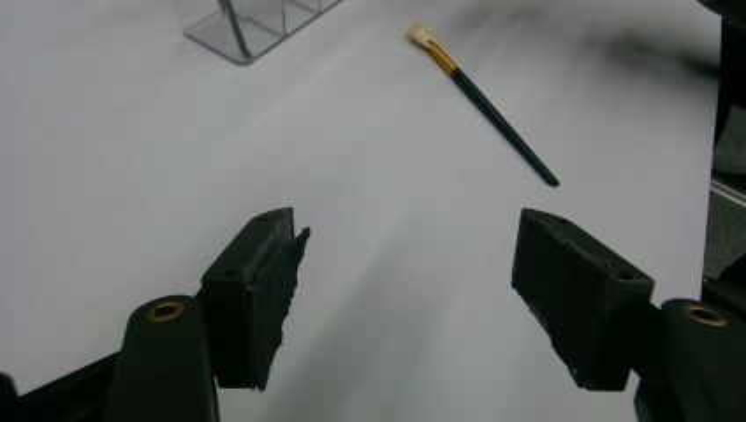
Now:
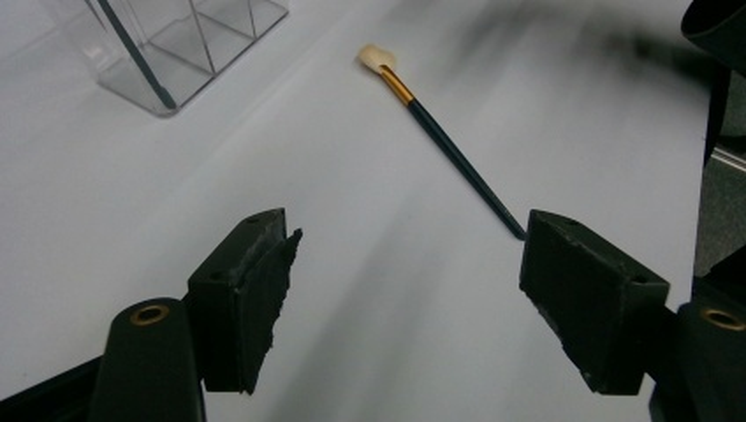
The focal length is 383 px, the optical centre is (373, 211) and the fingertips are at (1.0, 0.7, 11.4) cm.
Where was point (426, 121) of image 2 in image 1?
[468, 86]
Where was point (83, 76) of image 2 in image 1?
[172, 29]
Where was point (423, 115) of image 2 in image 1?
[466, 83]
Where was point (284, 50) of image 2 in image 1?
[343, 23]
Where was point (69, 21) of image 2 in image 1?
out of view
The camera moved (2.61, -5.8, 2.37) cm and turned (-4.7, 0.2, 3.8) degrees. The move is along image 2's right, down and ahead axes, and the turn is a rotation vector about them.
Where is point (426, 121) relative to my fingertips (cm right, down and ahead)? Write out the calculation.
Same point in image 1: (468, 86)
Lens distortion: small
Without the rotation = (468, 86) rotated by (4.7, -0.2, -3.8) degrees = (460, 44)
Disparity in y = 44 - 121 = -77 px
Pixels from centre = 44 - 211 = -167 px
Depth = (focal length * move down - pixels from centre * move ahead) / disparity = (383 * (-5.8) - (-167) * 2.37) / (-77) = (-2221.4 - (-395.79)) / (-77) = -1825.61 / (-77) = 23.7 cm
Right of the camera = (x - centre x) * depth / focal length = (426 - 373) * 23.7 / 383 = 3.3 cm
Down from the camera = (y - centre y) * depth / focal length = (121 - 211) * 23.7 / 383 = -5.6 cm
Offset = (right, down, depth) - fingertips = (3.3, -5.6, 23.7) - (1.0, 0.7, 11.4) = (2.3, -6.3, 12.3) cm
If I closed now, would that point be between the fingertips? no
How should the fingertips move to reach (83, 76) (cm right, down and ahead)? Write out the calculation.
Same point in image 1: (172, 29)
Lens distortion: small
Without the rotation = (172, 29) rotated by (4.7, -0.2, -3.8) degrees = (148, 3)
Disparity in y = 3 - 76 = -73 px
Pixels from centre = 3 - 211 = -208 px
Depth = (focal length * move down - pixels from centre * move ahead) / disparity = (383 * (-5.8) - (-208) * 2.37) / (-73) = (-2221.4 - (-492.96)) / (-73) = -1728.44 / (-73) = 23.7 cm
Right of the camera ≈ -18.1 cm
Down from the camera ≈ -8.4 cm
Offset = (right, down, depth) - fingertips = (-18.1, -8.4, 23.7) - (1.0, 0.7, 11.4) = (-19.1, -9.1, 12.3) cm
If I closed now, would that point be between the fingertips? no
